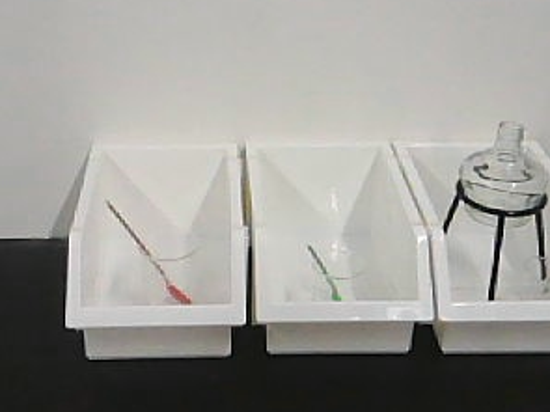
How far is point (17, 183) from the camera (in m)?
0.980
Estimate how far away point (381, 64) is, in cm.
94.1
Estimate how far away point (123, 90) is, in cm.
94.4
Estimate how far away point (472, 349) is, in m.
0.826
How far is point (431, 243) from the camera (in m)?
0.808
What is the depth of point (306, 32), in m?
0.925
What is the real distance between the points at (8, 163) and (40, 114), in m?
0.066
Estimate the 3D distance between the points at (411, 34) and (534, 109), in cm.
16.2
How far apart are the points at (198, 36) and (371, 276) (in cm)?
30.2
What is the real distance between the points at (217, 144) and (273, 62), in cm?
10.6
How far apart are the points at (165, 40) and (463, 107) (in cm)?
31.8
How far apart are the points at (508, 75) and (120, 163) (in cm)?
41.4
